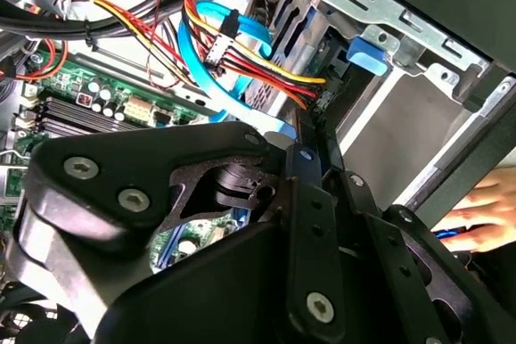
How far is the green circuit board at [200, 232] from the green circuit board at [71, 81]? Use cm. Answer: 19.9 cm.
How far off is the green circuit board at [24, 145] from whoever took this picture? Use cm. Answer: 30.4 cm.
